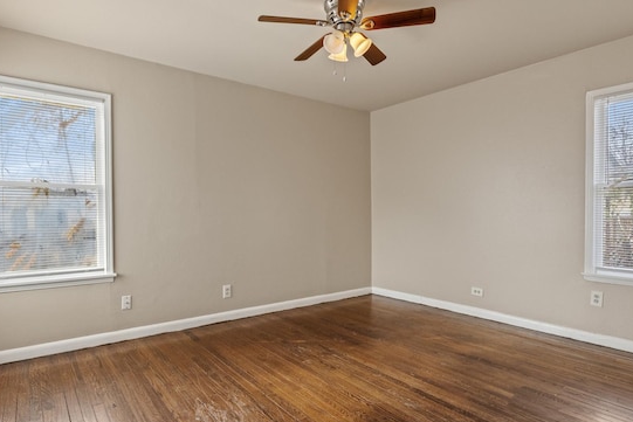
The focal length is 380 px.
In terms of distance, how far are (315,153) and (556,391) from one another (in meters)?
3.37

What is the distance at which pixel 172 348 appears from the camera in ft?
10.4

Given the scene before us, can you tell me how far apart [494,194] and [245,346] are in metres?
2.96

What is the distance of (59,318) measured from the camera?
3052 millimetres

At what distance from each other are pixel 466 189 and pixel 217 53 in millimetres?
2967

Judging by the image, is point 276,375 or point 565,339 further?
point 565,339

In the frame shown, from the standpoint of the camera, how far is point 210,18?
9.13ft

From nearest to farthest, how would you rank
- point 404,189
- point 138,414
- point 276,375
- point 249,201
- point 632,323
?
point 138,414 → point 276,375 → point 632,323 → point 249,201 → point 404,189

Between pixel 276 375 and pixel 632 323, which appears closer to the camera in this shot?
pixel 276 375

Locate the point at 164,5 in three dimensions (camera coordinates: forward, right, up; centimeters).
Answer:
(261, -104, 141)

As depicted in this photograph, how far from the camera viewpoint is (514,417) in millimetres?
2170

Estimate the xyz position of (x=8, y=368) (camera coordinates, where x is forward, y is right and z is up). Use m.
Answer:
(2.72, -2.30, -1.18)

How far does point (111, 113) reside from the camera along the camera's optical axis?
10.9 ft

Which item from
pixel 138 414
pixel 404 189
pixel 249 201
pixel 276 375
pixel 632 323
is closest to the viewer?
pixel 138 414

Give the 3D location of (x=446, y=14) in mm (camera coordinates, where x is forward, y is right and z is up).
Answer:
(2796, 921, 1398)

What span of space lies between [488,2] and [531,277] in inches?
100.0

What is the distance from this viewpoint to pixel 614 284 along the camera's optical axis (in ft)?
10.8

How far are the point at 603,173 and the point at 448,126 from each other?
1592 millimetres

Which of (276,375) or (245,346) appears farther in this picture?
(245,346)

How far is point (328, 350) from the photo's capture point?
3.22 m

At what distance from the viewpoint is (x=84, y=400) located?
90.6 inches

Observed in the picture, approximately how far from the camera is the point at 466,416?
2.17 metres

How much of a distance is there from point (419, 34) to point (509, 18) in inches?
24.7
